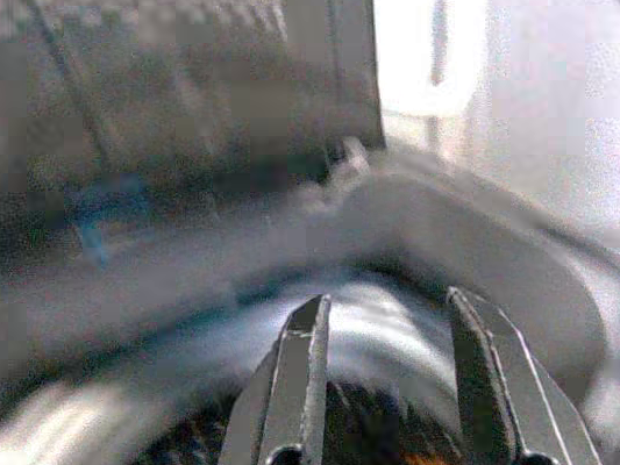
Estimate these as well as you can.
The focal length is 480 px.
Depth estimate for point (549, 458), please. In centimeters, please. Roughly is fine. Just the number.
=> 6
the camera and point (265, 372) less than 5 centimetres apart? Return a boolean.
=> false
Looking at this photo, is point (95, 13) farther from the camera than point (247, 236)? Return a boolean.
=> false
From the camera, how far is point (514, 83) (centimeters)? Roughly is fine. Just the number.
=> 67
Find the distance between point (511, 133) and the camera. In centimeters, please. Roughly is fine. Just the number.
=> 70
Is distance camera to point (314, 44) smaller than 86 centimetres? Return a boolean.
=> true
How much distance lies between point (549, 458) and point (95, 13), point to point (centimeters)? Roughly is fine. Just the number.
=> 35
